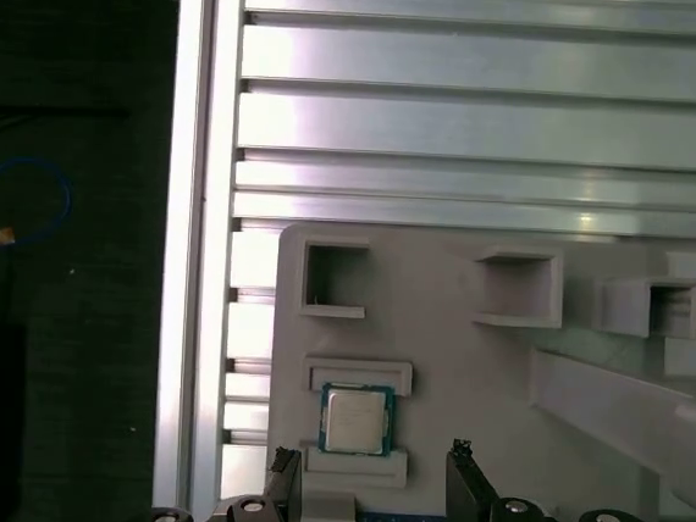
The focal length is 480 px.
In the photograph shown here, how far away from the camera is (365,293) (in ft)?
0.872

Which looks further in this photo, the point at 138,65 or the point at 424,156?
the point at 138,65

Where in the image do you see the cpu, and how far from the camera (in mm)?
[355, 421], 247 mm

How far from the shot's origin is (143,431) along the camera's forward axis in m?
1.082

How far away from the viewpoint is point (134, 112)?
3.709 feet

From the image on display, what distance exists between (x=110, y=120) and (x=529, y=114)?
1105 millimetres

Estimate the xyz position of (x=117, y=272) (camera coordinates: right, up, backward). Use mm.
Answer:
(-531, -27, -1109)

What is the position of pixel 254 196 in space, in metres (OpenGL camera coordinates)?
(-0.053, 0.036, -0.276)

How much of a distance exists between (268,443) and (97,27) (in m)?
1.225

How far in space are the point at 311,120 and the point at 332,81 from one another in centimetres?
2.6

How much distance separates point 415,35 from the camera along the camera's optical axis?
0.920 ft

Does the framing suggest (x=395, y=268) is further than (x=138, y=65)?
No

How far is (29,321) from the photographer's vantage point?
3.605 feet

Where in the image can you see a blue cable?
[67,200]

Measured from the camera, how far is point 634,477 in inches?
10.33

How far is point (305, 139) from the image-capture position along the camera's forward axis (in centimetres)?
27.7

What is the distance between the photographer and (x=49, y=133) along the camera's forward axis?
3.706 ft

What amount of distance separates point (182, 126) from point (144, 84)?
996 mm

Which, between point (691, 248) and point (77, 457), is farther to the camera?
point (77, 457)
